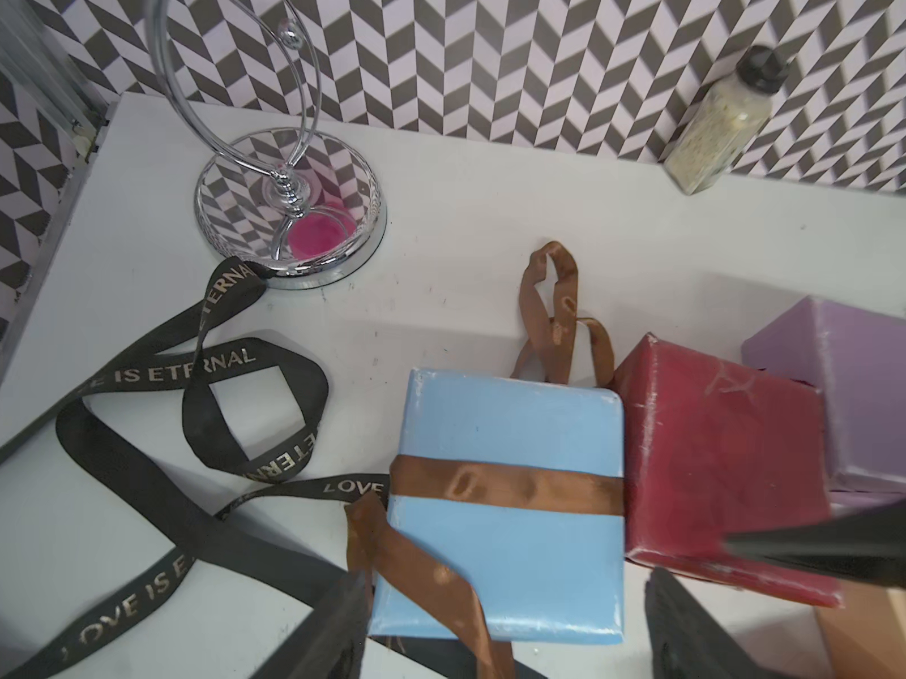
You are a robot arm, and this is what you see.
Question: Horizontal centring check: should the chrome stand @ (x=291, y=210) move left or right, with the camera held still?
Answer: Right

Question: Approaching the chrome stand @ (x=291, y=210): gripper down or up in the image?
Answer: Up

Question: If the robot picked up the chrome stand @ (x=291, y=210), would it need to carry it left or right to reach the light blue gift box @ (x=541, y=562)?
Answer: Right

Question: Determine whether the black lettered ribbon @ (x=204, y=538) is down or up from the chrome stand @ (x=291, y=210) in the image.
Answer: Down

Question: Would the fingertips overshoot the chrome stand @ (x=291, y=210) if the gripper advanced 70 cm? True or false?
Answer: True

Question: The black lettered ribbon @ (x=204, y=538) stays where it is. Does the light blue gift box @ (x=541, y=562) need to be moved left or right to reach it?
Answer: Left

